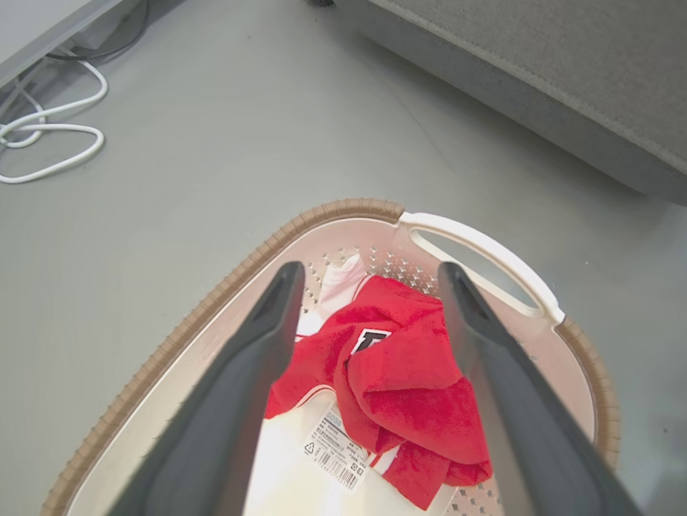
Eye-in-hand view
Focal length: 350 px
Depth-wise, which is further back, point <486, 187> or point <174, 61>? Point <174, 61>.
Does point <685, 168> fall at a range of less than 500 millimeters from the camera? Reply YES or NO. YES.
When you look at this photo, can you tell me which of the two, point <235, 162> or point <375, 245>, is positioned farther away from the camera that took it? Point <235, 162>.
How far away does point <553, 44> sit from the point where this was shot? Approximately 257 millimeters.
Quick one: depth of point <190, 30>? Approximately 541 millimeters.
